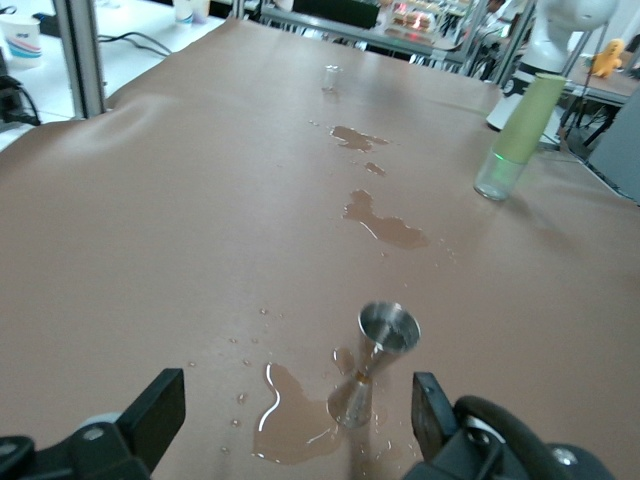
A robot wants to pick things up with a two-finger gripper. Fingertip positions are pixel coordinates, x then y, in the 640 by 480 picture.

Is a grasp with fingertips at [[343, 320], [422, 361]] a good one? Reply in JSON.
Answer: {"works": true}

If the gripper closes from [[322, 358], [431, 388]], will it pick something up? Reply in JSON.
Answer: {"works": false, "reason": "slips"}

